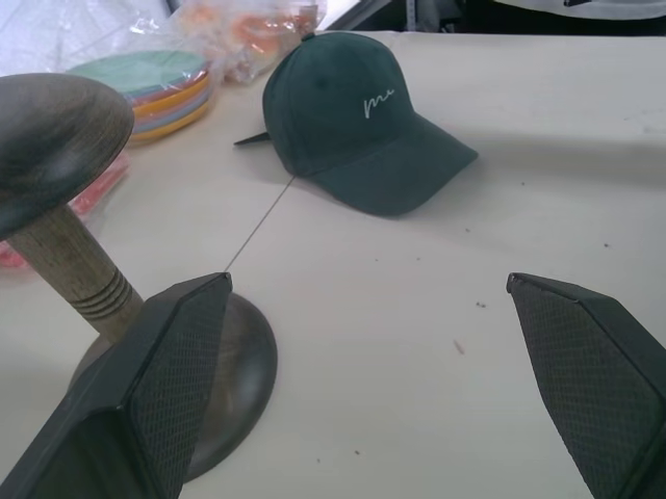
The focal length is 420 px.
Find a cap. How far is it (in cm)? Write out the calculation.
Location: (346, 129)
Edges: (290, 53), (419, 205)
Size in the image = sqrt((419 - 290)**2 + (205 - 53)**2) = 199 px
True size ~ 20.7 cm
Distance = focal length * true size / size in the image = 420 * 20.7 / 199 = 43.7 cm
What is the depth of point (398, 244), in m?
0.364
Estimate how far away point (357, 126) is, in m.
0.408
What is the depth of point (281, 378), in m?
0.290
